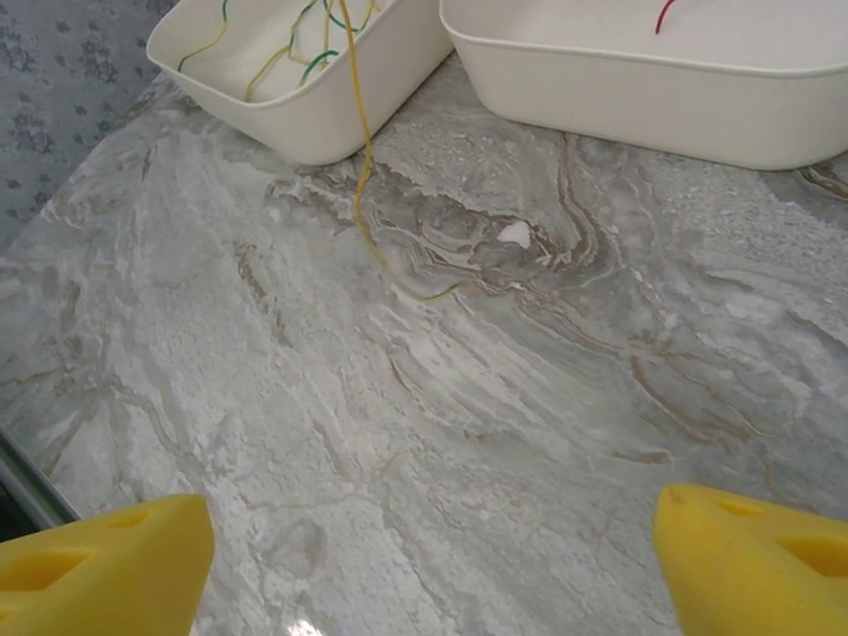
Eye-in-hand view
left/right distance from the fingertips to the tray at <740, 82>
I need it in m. right 0.140 m
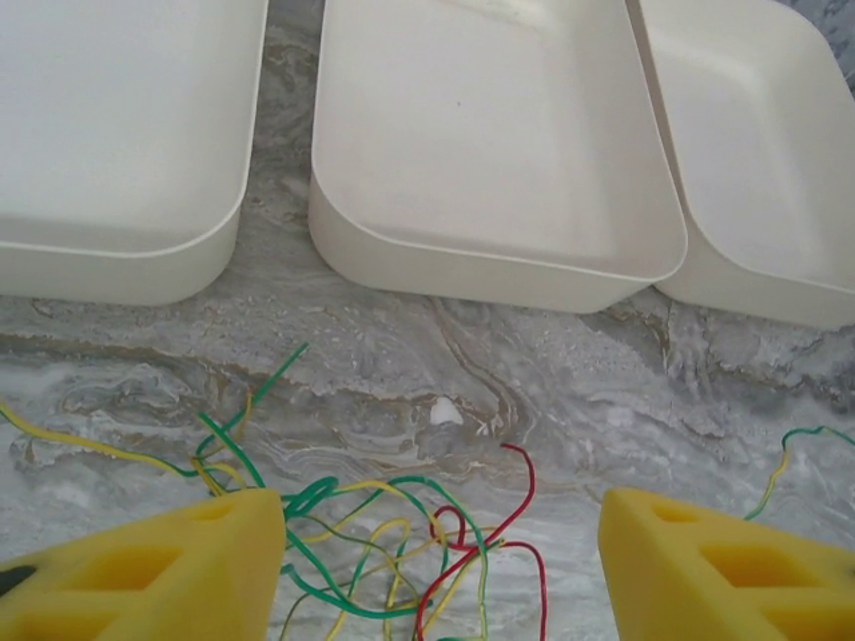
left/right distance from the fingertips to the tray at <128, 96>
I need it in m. left 0.206 m
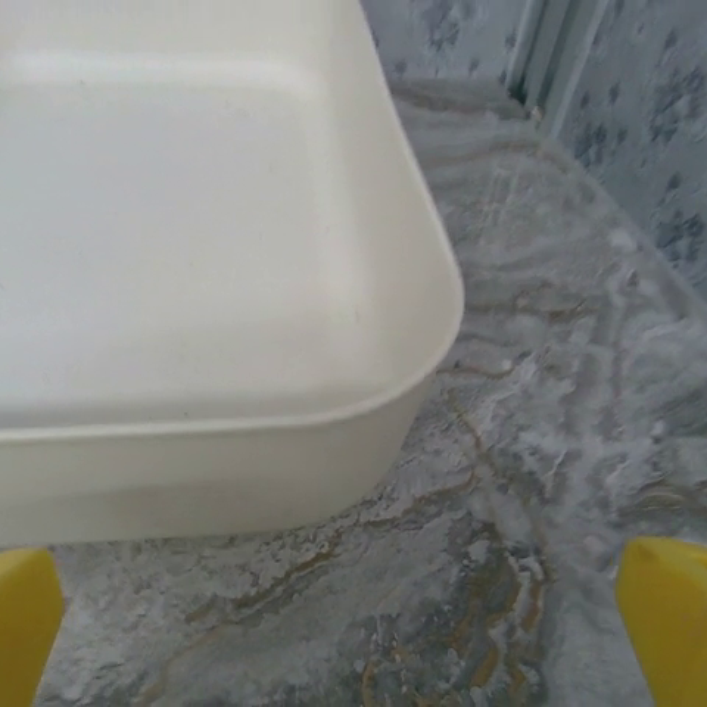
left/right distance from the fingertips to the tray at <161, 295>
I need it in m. left 0.076 m
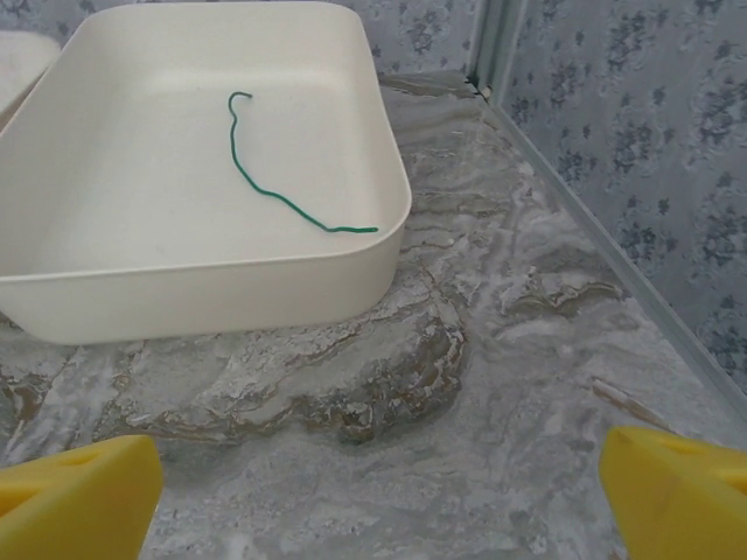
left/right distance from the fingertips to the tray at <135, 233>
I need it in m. left 0.179 m
